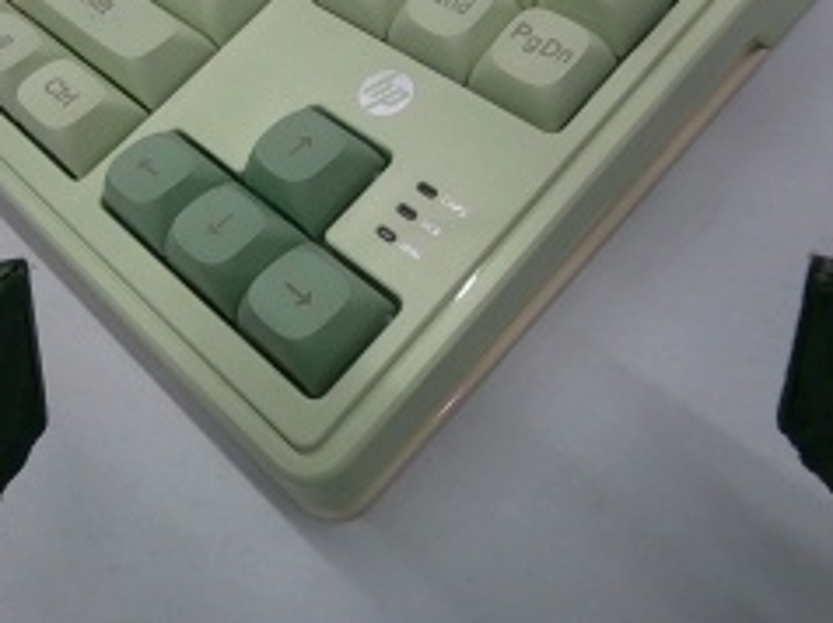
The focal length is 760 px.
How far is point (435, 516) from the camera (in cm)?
12.0
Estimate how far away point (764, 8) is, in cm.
13.6
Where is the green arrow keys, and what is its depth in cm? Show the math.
Pixel: (236, 239)
Opposite edges: (190, 281), (264, 207)
Span in pixels = sqrt((264 - 190)**2 + (281 - 207)**2) = 105 px
Real span ~ 1.7 cm
Distance from the camera = focal length * real span / span in pixels = 760 * 1.7 / 105 = 12.3 cm
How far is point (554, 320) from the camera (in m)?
0.13
